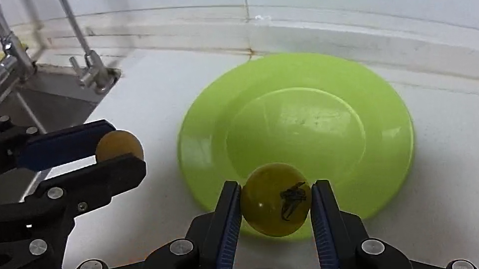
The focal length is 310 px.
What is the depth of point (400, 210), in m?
0.227
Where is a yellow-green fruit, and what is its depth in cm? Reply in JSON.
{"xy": [277, 200], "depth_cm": 10.8}
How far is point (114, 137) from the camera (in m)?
0.139
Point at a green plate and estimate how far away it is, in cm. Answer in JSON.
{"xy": [391, 143], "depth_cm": 25.7}
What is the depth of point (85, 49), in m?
0.370
